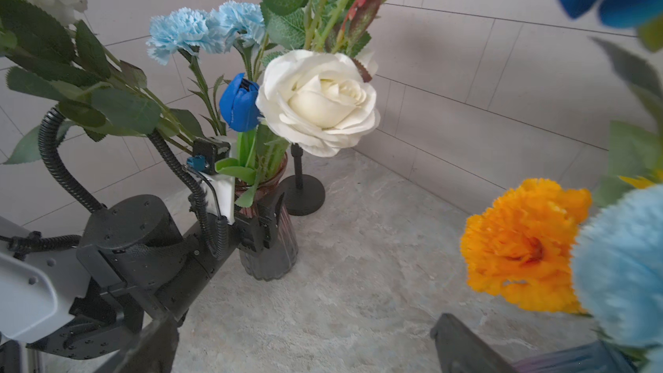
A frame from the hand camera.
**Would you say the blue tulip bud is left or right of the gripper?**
left

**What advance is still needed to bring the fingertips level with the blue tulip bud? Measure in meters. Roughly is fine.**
0.14 m

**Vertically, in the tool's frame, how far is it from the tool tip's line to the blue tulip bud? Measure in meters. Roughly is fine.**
up by 0.04 m

